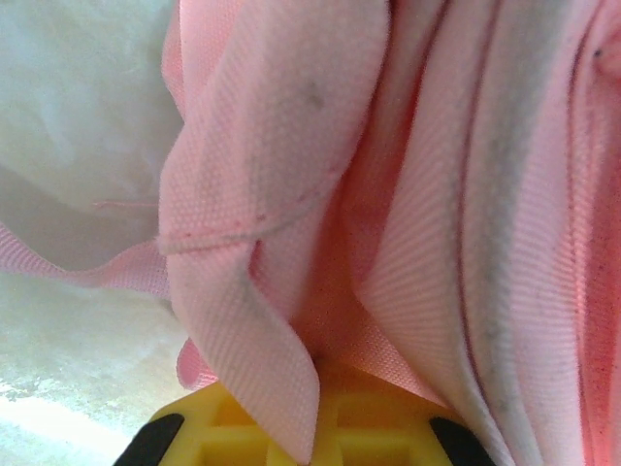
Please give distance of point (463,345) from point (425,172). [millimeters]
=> Approximately 28 mm.
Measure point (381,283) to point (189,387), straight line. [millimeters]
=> roughly 88 mm
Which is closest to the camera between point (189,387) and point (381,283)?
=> Looks like point (381,283).
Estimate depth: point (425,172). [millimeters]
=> 58 mm or so.
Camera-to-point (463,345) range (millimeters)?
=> The depth is 60 mm.
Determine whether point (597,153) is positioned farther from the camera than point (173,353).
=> No.
